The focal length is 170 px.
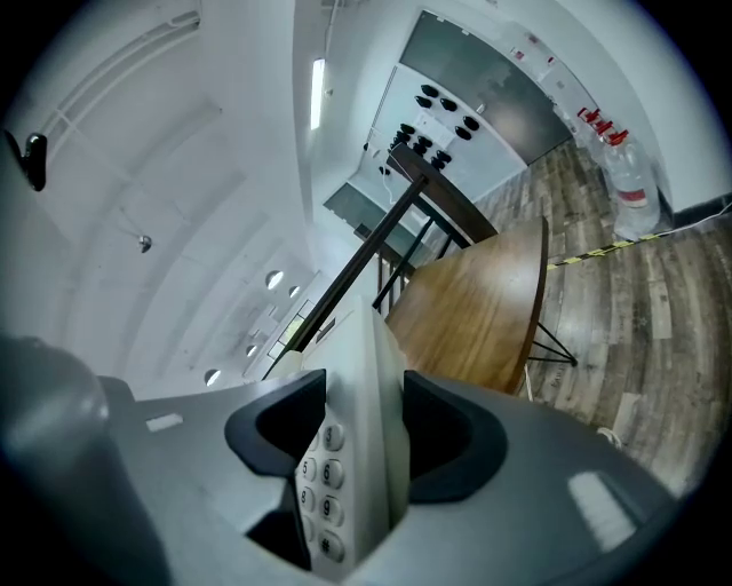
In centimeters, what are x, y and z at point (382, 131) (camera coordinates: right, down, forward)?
(40.2, -335.5, 287.1)

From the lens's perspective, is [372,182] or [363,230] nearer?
[363,230]

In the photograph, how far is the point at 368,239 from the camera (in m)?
1.025

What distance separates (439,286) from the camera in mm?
619

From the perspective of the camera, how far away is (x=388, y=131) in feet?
9.235

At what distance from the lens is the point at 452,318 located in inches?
17.61

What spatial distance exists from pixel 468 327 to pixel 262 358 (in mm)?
8450

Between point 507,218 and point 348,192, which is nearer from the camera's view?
point 507,218

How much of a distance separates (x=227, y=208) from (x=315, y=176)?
227.7cm

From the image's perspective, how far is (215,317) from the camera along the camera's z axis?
481.0 cm

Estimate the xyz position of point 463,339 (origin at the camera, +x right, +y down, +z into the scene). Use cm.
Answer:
(23.5, 11.6, 36.4)

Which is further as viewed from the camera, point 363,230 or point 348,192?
point 348,192

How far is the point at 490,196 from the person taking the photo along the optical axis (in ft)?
8.604

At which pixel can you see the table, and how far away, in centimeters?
[480,303], 37.7 centimeters

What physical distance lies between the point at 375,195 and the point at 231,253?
4.255 metres

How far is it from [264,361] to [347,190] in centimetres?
745.4

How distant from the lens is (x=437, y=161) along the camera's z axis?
2.845m

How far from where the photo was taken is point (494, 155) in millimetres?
2106
